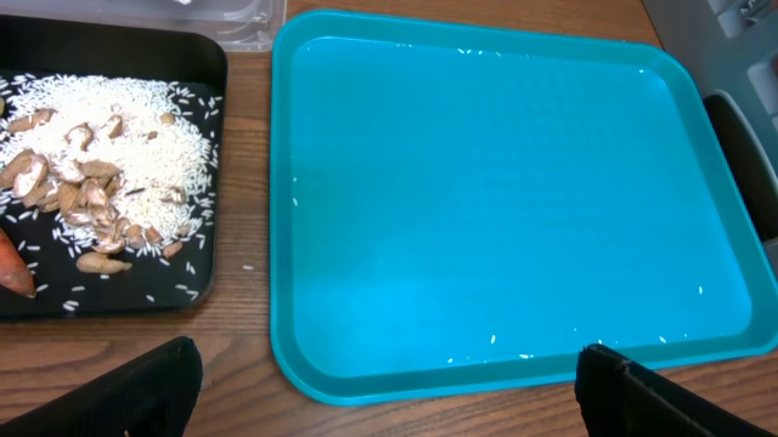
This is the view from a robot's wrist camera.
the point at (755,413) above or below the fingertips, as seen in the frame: below
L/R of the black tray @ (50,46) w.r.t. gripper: left
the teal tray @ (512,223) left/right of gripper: right
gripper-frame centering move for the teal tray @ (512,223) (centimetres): 9.7 right and 6.8 down
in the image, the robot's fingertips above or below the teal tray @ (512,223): below
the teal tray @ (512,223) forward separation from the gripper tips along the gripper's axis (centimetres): 20.9
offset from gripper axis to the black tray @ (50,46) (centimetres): 22.1 left and 6.1 up
